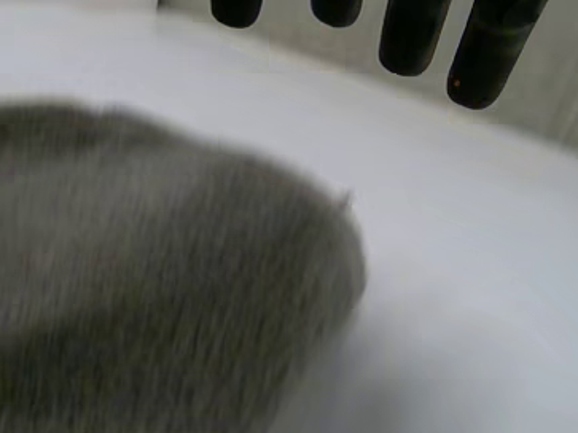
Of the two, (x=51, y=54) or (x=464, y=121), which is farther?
(x=464, y=121)

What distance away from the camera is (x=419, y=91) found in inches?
28.16

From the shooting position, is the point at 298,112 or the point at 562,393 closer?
the point at 562,393

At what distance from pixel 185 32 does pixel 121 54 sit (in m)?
0.192

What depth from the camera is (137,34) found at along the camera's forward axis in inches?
27.42

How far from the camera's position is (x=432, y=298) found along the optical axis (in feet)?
0.994

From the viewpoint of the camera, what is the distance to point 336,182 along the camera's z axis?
41.2 cm

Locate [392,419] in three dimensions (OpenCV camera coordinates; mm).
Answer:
(36, 71, 221)

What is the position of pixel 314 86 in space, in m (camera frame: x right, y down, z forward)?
(0.024, -0.130, 0.646)

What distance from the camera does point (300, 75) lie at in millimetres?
682

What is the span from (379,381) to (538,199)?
11.28 inches

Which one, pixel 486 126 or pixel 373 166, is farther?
pixel 486 126

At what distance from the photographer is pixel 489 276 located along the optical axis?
1.109 feet

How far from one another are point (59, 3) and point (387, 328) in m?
0.670

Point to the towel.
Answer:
(77, 379)

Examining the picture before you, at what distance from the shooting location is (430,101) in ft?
2.322

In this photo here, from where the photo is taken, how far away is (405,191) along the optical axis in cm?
42.5

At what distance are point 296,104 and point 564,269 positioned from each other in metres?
0.276
